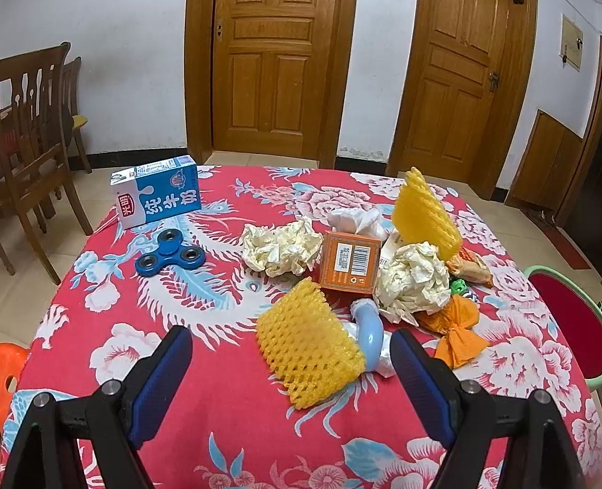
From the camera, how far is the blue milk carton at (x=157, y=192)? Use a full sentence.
The distance between the lens and the blue milk carton at (x=157, y=192) is 0.297 metres.
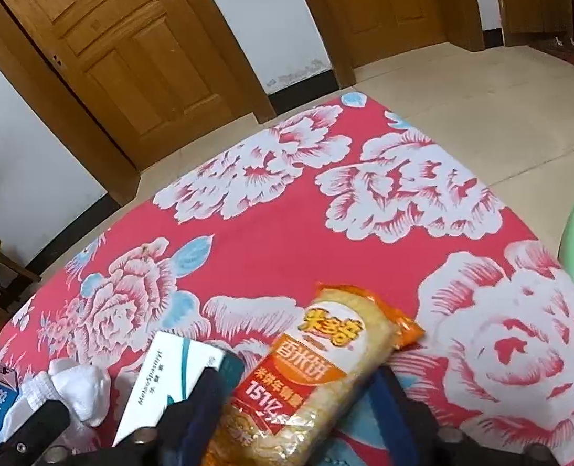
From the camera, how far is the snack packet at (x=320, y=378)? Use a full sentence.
The distance between the lens and the snack packet at (x=320, y=378) is 0.103 metres.
